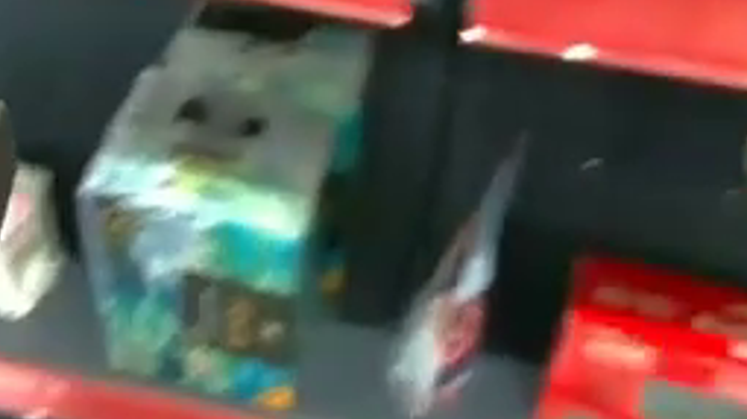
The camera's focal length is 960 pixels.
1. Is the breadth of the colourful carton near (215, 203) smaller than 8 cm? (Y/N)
N
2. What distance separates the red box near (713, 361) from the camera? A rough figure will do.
~60 cm
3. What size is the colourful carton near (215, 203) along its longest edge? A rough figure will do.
~25 cm
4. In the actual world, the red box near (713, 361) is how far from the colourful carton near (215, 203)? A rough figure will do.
~32 cm
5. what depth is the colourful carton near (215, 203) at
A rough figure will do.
~55 cm
